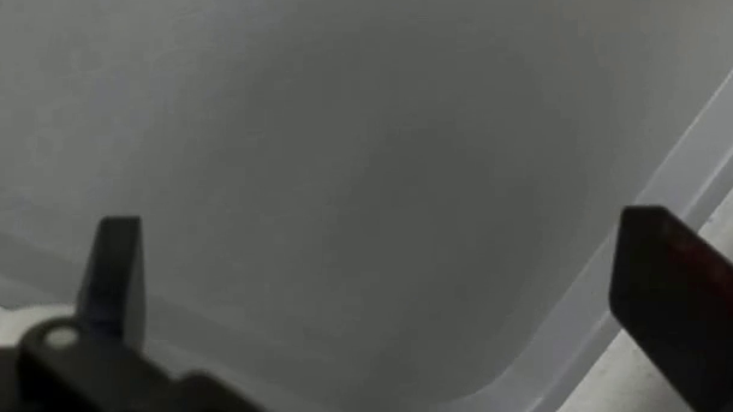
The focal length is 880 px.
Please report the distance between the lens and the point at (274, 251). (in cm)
It's 34.0 centimeters away.
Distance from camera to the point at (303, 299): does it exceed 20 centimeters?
yes
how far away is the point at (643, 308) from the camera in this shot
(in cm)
Somewhere near 16.2 centimeters.
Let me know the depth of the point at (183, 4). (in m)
The depth is 0.289 meters.
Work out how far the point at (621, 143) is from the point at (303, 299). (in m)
Somewhere around 0.139 meters.
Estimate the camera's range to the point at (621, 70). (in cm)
About 35.1 centimeters.
